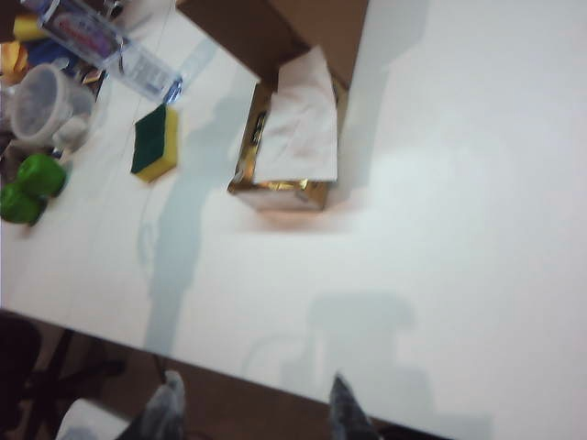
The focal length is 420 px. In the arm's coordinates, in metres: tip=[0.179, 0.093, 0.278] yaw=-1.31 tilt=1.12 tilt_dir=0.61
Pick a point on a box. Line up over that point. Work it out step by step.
Box: pixel (266, 32)
Going straight down, the gripper lands at: (507, 414)
Error right in the image ≈ -0.128 m
Error up in the image ≈ 0.329 m
Image right, in the arm's axes = (cos(yaw), sin(yaw)) = (cos(-1.31), sin(-1.31)) = (0.258, -0.966)
Image up, in the arm's axes = (-sin(yaw), cos(yaw)) = (0.966, 0.258)
Move = error right × image right + error up × image up = -0.128 × (0.258, -0.966) + 0.329 × (0.966, 0.258) = (0.285, 0.209) m
Goal = tip + move = (0.179, 0.093) + (0.285, 0.209) = (0.464, 0.302) m
Length of the move = √(0.285² + 0.209²) = 0.353 m
Lined up already (within 0.02 m)? 0.353 ≥ 0.02, so no
